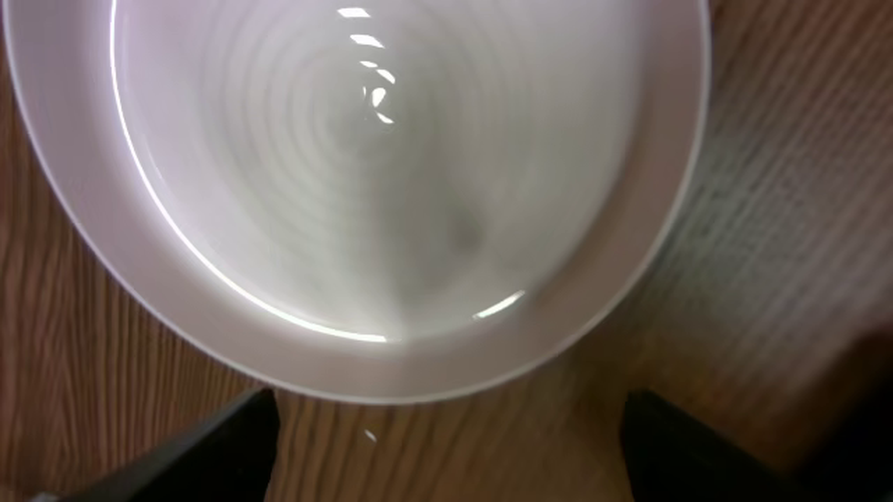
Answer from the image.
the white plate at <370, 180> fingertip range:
3.2 in
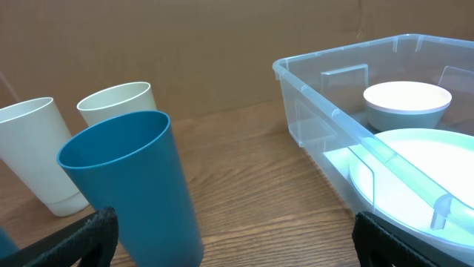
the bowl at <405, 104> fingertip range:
15.4 in
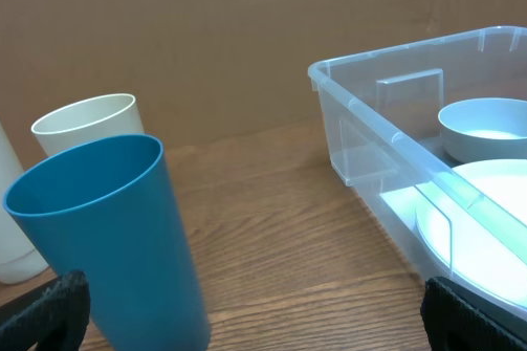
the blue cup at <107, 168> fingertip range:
7.2 in
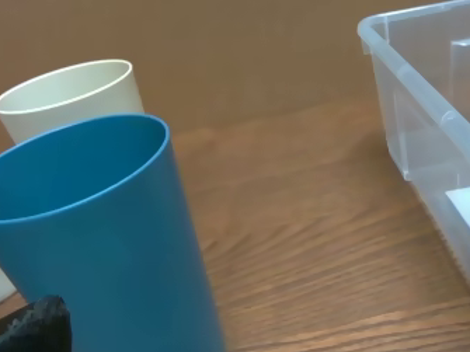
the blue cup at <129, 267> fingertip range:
4.4 in
